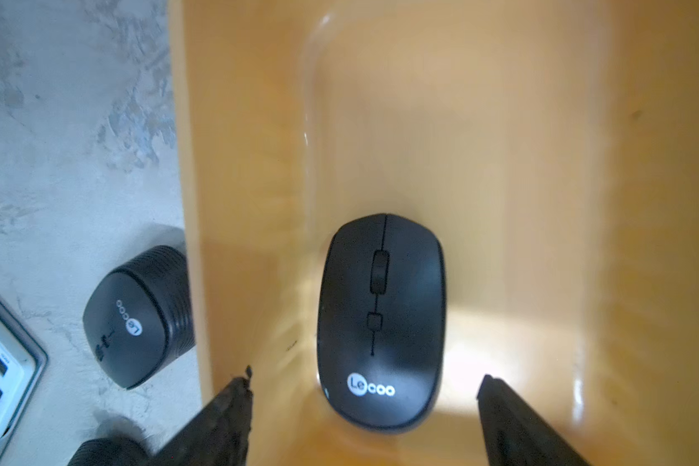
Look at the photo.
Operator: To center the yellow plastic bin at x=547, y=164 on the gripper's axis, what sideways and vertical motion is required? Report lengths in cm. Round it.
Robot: It's 8 cm right and 6 cm up.
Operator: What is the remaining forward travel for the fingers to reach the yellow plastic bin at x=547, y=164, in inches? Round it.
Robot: The yellow plastic bin at x=547, y=164: 2 in.
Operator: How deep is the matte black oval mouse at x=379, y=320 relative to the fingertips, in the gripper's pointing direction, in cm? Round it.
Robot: Approx. 3 cm.
